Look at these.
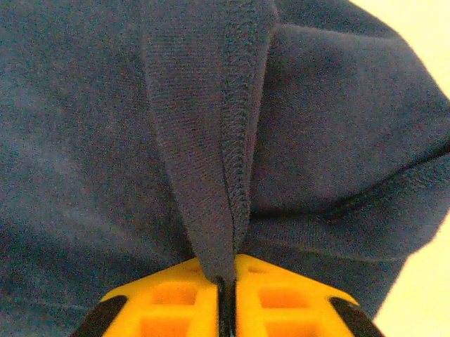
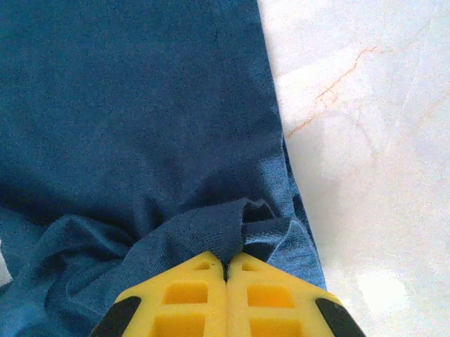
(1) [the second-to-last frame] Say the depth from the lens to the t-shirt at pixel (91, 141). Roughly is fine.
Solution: 0.09 metres
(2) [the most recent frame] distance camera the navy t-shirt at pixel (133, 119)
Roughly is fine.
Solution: 0.17 metres
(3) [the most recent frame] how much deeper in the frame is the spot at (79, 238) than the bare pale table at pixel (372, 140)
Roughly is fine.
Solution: 0.03 metres
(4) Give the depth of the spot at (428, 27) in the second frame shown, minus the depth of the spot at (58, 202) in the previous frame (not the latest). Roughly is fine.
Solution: 0.04 metres
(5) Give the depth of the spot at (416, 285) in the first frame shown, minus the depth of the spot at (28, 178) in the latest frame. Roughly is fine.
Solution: -0.08 metres
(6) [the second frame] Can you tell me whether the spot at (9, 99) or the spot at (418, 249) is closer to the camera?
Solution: the spot at (418, 249)
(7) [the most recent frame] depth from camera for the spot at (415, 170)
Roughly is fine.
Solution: 0.14 metres
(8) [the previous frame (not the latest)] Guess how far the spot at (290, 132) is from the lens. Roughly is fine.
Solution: 0.09 metres
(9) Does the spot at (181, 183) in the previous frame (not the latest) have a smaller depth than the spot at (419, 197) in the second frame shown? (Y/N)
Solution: Y
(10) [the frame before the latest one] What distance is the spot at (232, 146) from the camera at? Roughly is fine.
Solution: 0.07 metres
